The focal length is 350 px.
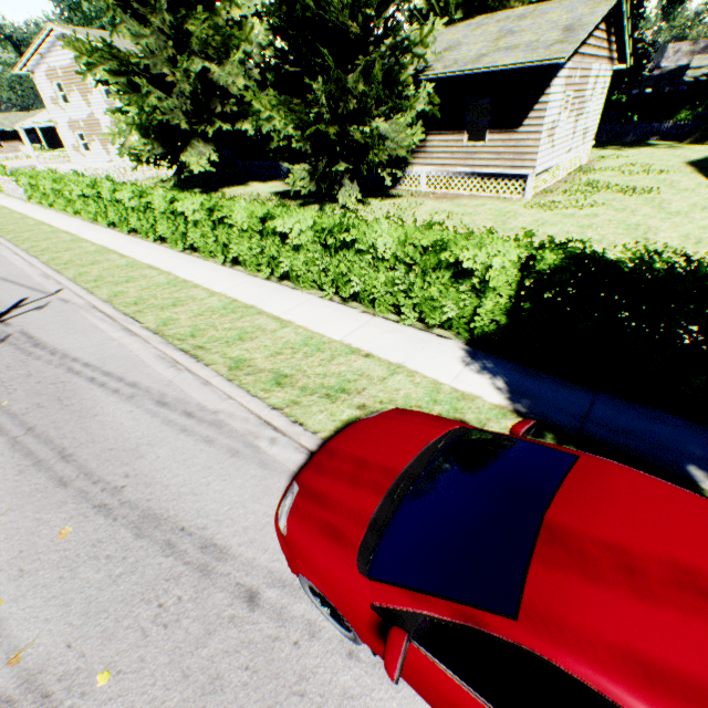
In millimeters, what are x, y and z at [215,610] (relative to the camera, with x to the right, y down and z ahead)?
(-1265, 2334, 3227)

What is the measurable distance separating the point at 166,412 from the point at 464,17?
22485 mm

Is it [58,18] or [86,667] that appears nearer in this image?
[86,667]

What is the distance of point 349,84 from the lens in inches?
488

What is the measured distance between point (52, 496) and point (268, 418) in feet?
8.88

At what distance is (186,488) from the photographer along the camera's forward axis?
14.2ft

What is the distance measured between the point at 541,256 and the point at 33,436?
25.5 ft

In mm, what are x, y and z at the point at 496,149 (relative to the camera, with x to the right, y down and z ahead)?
(5879, -8441, 14641)

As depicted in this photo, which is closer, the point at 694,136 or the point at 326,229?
the point at 326,229

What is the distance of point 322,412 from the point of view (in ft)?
16.7

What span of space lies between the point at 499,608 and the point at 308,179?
1601 cm

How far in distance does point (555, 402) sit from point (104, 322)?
9.27 meters

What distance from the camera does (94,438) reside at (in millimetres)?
5117

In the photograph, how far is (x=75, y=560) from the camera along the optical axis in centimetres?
368

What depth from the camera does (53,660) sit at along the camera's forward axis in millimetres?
2992

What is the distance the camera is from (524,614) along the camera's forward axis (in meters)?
1.77

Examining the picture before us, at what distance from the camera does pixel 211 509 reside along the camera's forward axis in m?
4.06

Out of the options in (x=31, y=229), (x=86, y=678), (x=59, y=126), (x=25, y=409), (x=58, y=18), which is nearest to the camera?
(x=86, y=678)

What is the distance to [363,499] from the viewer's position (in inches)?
112

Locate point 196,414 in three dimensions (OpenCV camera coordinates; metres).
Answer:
(-2.41, 0.92, 5.40)

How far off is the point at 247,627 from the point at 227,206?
9779mm

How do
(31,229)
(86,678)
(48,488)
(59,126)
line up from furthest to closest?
(59,126), (31,229), (48,488), (86,678)

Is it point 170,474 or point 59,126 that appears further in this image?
point 59,126
